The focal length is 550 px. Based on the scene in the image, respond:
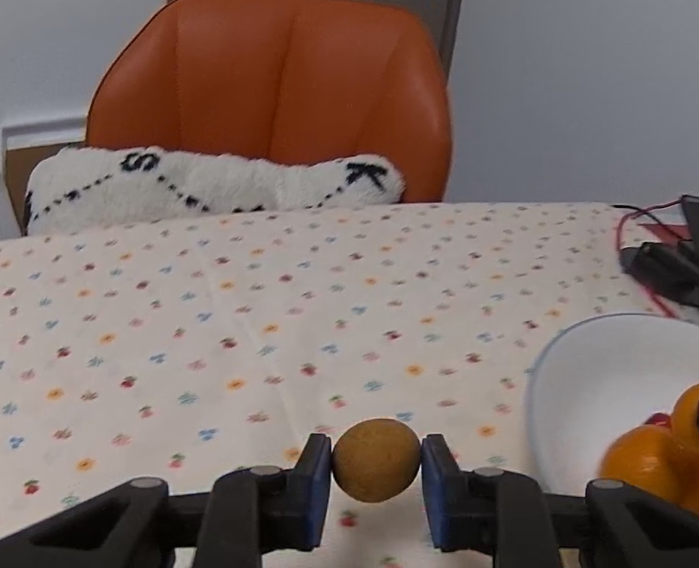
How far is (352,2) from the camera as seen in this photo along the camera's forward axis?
693 mm

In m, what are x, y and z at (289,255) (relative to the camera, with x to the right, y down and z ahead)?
(-0.040, -0.019, 0.362)

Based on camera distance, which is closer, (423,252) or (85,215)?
(423,252)

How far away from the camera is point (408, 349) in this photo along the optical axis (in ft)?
0.944

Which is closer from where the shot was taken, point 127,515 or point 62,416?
point 127,515

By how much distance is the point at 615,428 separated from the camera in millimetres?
234

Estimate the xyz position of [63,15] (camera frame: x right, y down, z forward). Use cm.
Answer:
(-78.9, -74.5, 121.8)

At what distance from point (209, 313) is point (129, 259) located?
0.085 metres

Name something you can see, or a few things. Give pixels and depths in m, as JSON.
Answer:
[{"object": "brown round fruit", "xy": [375, 460], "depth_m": 0.141}, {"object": "worktop", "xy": [91, 341], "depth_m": 0.266}]

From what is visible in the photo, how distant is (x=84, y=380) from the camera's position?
0.240 metres

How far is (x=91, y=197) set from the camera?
59.1 cm

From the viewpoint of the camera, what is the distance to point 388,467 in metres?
0.140

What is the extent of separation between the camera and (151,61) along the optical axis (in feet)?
2.146

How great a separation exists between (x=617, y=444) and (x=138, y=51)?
2.338ft

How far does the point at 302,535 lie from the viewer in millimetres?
99

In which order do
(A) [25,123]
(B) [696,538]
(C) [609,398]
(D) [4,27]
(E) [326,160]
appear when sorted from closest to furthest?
(B) [696,538] < (C) [609,398] < (E) [326,160] < (D) [4,27] < (A) [25,123]

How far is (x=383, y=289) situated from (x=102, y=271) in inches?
7.05
